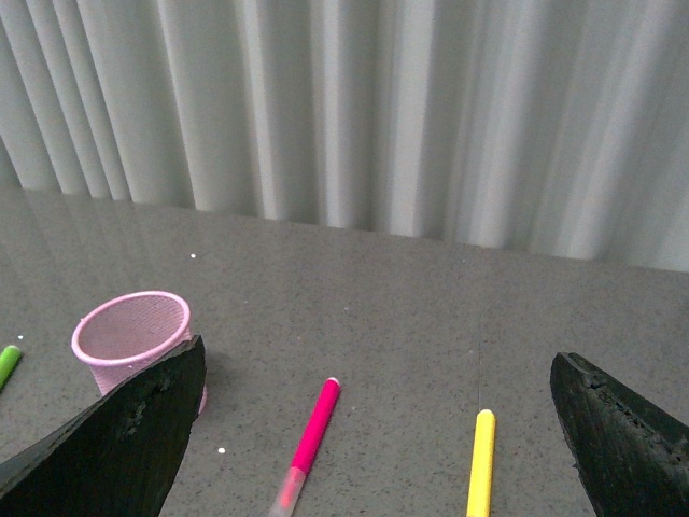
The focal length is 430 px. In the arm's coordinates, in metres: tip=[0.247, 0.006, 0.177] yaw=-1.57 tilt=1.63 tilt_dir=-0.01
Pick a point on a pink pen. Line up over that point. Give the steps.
Pink pen: pixel (313, 432)
Going straight down, the gripper lands: below the image
Gap right in the image ≈ -0.040 m
Gap up in the image ≈ 0.177 m
Image right, in the arm's axes = (cos(yaw), sin(yaw)) = (cos(-1.57), sin(-1.57)) = (0.001, -1.000)
Image up, in the arm's axes = (-sin(yaw), cos(yaw)) = (1.000, 0.001)
Move = gap right × image right + gap up × image up = -0.040 × (0.001, -1.000) + 0.177 × (1.000, 0.001) = (0.177, 0.040) m
New position = tip + move = (0.247, 0.006) + (0.177, 0.040) = (0.424, 0.046) m
Distance to move = √(0.177² + 0.040²) = 0.181 m
Lined up before the move (within 0.02 m)? 0.181 ≥ 0.02, so no
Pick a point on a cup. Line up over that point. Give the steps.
Cup: pixel (132, 335)
Going straight down, the gripper lands: below the image
Gap right in the image ≈ -0.204 m
Gap up in the image ≈ 0.237 m
Image right, in the arm's axes = (cos(yaw), sin(yaw)) = (cos(-1.57), sin(-1.57)) = (0.001, -1.000)
Image up, in the arm's axes = (-sin(yaw), cos(yaw)) = (1.000, 0.001)
Move = gap right × image right + gap up × image up = -0.204 × (0.001, -1.000) + 0.237 × (1.000, 0.001) = (0.237, 0.204) m
New position = tip + move = (0.247, 0.006) + (0.237, 0.204) = (0.484, 0.210) m
Distance to move = √(0.237² + 0.204²) = 0.313 m
Lined up before the move (within 0.02 m)? 0.313 ≥ 0.02, so no
